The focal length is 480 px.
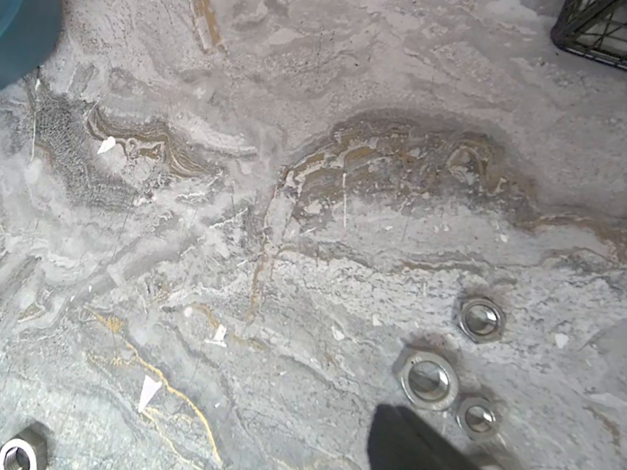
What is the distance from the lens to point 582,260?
0.277 m

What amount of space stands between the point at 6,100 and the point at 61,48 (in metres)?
0.049

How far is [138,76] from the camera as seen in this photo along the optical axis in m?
0.265

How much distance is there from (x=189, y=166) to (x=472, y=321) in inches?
6.23

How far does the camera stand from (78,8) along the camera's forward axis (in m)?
0.263

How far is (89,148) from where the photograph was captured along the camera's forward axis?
0.262 meters

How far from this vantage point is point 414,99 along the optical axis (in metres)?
0.274

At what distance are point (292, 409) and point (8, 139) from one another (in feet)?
0.733

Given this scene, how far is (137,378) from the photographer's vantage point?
263 millimetres

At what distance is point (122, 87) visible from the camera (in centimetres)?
26.4

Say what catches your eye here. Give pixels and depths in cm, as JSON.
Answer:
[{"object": "loose nuts", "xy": [426, 379], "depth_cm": 27.2}, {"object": "lone nut", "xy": [23, 461], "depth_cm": 25.7}]

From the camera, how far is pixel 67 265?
26.1 centimetres

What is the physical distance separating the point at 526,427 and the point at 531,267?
0.223 ft

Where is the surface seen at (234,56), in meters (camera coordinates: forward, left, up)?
(0.268, 0.044, 0.097)

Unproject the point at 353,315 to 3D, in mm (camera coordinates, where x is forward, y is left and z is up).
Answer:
(270, -16, -37)
